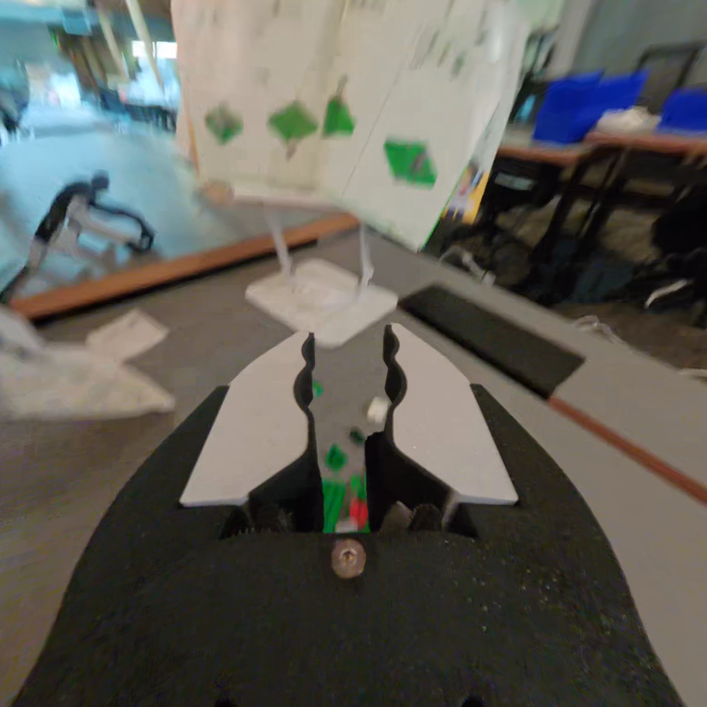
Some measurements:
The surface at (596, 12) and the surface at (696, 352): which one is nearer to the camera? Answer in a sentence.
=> The surface at (696, 352) is nearer.
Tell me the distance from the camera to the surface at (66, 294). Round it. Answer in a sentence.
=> I'd estimate 0.4 m.
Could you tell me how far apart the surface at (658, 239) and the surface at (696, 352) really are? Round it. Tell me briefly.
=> 0.6 m
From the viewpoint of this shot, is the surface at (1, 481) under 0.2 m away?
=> no
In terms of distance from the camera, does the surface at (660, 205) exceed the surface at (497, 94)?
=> yes
